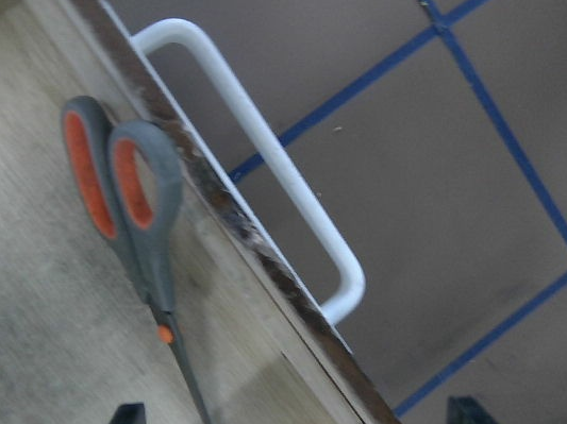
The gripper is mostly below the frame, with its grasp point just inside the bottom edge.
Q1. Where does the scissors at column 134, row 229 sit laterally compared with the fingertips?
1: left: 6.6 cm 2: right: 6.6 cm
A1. 1

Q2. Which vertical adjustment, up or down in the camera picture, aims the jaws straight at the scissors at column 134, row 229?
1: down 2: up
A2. 2

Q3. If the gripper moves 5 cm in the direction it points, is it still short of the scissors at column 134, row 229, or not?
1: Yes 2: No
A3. 1

